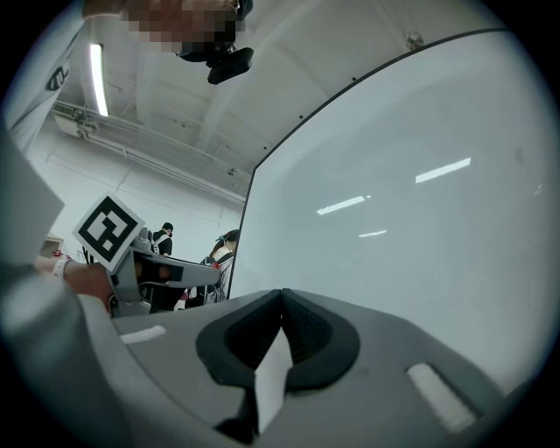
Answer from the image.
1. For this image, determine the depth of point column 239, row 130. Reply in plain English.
The camera is separated from point column 239, row 130 by 2.45 m.
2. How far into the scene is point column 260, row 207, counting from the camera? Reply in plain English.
Point column 260, row 207 is at a depth of 0.38 m.
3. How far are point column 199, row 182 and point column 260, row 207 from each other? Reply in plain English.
The distance of point column 199, row 182 from point column 260, row 207 is about 2.84 m.
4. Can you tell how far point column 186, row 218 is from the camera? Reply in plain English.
The estimated depth of point column 186, row 218 from the camera is 2.61 m.
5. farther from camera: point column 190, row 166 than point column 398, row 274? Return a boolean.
True
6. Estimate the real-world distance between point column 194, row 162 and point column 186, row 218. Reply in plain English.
Measured point to point, point column 194, row 162 and point column 186, row 218 are 1.37 m apart.
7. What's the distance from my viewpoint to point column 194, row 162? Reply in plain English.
The distance from the camera to point column 194, row 162 is 2.73 m.
